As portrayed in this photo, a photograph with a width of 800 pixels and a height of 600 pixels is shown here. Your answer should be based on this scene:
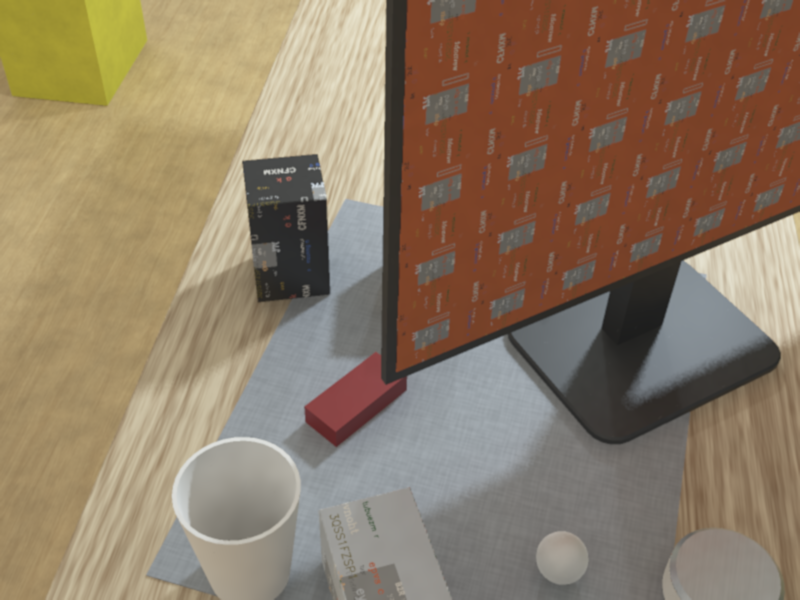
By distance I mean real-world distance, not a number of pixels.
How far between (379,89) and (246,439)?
647 millimetres

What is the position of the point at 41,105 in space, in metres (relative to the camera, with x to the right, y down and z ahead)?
(-0.811, -0.440, 2.283)

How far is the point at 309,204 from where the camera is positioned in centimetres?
91.8

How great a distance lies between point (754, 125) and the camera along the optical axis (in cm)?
81.1

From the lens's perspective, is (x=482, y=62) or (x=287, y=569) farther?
(x=287, y=569)

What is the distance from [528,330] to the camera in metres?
0.963

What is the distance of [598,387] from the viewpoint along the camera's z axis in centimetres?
91.5

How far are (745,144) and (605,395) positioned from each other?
24.9 cm

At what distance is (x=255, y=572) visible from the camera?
2.355ft

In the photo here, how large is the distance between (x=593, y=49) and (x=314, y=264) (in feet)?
1.305

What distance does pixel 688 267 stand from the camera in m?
1.030

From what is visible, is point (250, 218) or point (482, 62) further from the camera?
point (250, 218)

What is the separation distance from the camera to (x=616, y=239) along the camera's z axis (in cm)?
81.6

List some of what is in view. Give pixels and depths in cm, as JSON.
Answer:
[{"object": "cup", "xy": [240, 508], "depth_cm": 78.2}, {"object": "ball", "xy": [562, 558], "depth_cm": 76.0}]

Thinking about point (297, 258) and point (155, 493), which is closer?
point (155, 493)

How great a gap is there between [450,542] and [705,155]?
1.214 ft

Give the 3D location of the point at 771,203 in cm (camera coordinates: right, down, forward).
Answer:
(33.4, -8.7, 90.6)

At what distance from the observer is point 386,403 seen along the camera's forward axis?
2.961 ft
